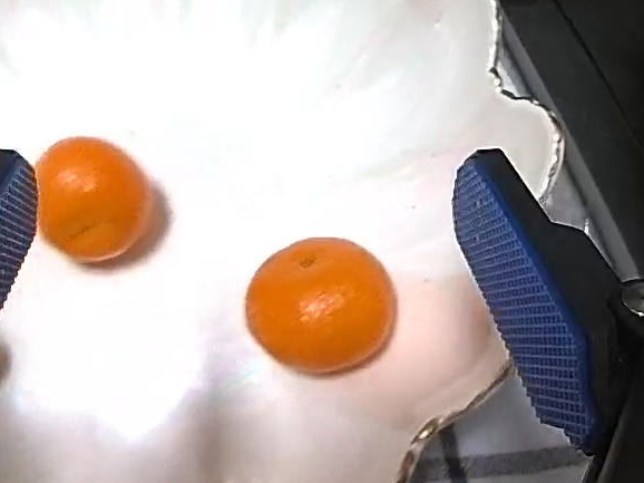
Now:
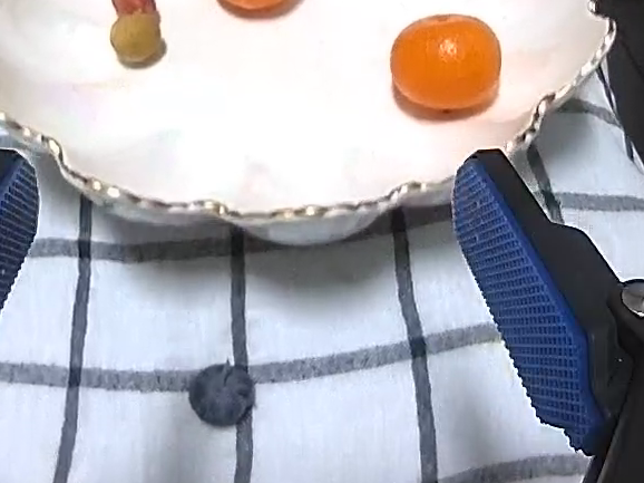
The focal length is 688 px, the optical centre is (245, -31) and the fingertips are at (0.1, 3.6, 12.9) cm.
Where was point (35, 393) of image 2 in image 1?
out of view
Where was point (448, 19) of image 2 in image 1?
[315, 259]
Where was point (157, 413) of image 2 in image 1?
out of view
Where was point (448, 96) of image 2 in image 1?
[320, 357]
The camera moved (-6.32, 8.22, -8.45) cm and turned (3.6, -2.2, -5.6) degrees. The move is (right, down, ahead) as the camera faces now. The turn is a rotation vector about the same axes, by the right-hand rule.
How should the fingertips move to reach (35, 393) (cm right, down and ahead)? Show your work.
Match in image 1: out of view, so can't triangulate
Estimated depth ≈ 20.2 cm
Right of the camera ≈ -7.5 cm
Down from the camera ≈ 15.0 cm
From the fingertips = (right, down, depth) - fingertips = (-7.5, 15.0, 20.2) - (0.1, 3.6, 12.9) = (-7.6, 11.4, 7.3) cm
Would the fingertips close on that exact spot? no
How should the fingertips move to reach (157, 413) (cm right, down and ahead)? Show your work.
Match in image 1: out of view, so can't triangulate
Estimated depth ≈ 19.7 cm
Right of the camera ≈ -3.0 cm
Down from the camera ≈ 15.0 cm
From the fingertips = (right, down, depth) - fingertips = (-3.0, 15.0, 19.7) - (0.1, 3.6, 12.9) = (-3.1, 11.4, 6.8) cm
Would the fingertips close on that exact spot? no
